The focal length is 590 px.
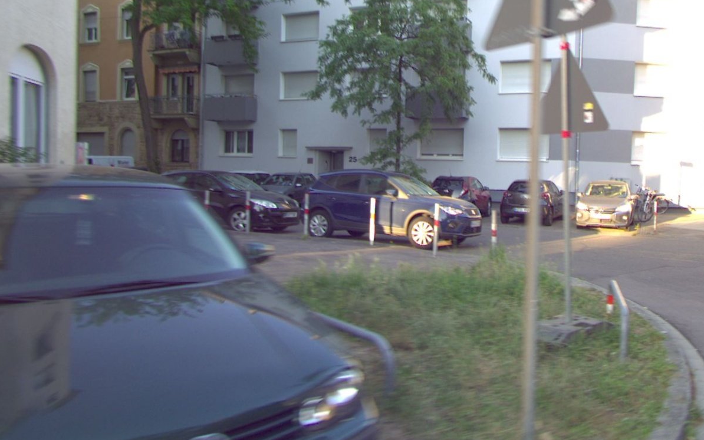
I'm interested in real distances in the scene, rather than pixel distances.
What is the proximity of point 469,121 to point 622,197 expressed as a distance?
9085mm

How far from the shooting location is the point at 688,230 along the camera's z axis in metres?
16.7

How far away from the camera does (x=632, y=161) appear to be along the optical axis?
76.4 ft

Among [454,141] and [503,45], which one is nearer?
[503,45]

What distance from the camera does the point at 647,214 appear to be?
19.4 metres

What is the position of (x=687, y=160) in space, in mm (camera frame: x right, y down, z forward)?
(14171, -2405, 23413)

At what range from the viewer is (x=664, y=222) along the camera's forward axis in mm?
18424

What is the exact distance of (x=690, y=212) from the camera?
75.0ft

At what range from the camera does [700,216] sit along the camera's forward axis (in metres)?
21.1

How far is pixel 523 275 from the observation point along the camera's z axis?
730 cm

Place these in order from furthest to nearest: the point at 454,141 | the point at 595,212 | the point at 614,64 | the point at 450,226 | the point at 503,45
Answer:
the point at 454,141, the point at 614,64, the point at 595,212, the point at 450,226, the point at 503,45

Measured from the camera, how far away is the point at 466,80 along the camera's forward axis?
21461mm

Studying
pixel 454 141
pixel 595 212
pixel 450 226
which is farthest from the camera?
pixel 454 141

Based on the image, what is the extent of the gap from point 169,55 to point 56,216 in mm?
32694

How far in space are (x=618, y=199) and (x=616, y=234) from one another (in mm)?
2060

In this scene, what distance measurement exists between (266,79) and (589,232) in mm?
19026

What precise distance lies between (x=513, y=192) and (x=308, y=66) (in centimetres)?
1394

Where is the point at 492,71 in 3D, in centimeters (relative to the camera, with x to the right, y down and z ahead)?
(605, -612, 2443)

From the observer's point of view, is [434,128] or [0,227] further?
[434,128]

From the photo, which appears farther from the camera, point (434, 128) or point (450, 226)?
point (434, 128)

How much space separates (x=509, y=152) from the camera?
80.8 ft

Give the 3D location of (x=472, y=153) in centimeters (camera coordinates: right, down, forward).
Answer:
(531, -277, 2508)

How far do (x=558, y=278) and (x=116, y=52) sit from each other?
33569 millimetres
